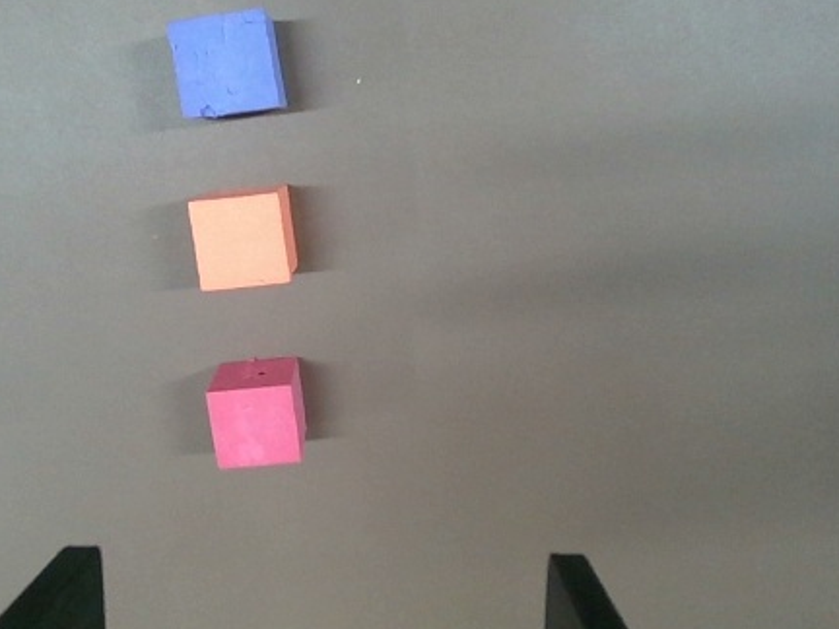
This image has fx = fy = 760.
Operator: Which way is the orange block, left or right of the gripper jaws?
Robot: left
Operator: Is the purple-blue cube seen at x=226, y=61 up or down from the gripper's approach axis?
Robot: up
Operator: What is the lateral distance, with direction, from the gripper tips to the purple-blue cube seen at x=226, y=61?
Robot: left: 81 millimetres
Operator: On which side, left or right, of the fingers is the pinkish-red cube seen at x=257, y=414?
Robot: left
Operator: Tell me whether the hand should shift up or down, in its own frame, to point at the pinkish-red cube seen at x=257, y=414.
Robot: down
